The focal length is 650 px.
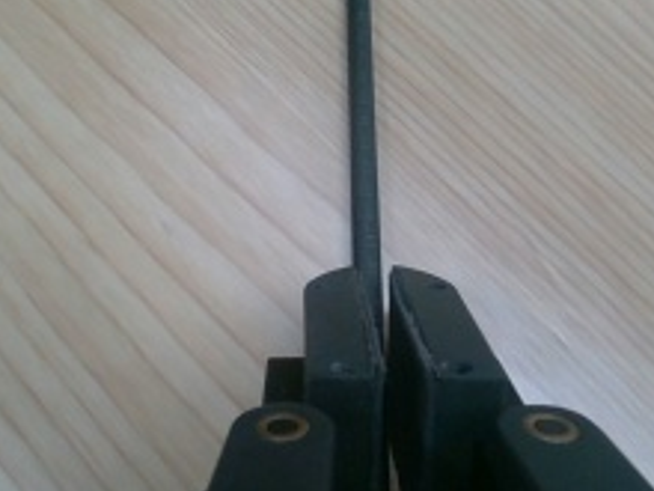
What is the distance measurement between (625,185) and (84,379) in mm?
105

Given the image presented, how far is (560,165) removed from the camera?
0.410 feet

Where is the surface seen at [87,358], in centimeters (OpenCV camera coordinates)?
(-4.2, 2.0, 11.3)

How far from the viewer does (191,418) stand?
0.109m

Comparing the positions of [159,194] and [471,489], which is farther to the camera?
[159,194]

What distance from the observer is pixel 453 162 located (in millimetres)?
126

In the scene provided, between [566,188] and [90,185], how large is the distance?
0.091 metres

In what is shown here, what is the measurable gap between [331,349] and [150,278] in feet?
0.176

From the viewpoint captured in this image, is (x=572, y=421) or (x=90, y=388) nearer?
(x=572, y=421)

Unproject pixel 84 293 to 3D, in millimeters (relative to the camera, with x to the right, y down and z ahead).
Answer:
(-44, 9, 118)

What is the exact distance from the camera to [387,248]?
12.0cm

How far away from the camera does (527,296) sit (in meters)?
0.115

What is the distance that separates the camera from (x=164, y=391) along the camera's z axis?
0.362ft

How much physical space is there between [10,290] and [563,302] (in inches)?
3.95

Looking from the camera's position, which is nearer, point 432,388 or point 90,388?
point 432,388

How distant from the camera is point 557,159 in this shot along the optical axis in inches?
4.93

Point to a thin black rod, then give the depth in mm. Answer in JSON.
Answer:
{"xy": [361, 111], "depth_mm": 130}

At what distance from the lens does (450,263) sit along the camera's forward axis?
11.8 cm
